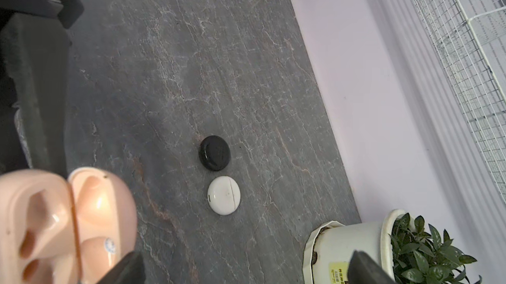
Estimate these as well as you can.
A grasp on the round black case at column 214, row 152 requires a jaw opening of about 5.0 cm.
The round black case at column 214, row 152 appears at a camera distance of 38.2 cm.
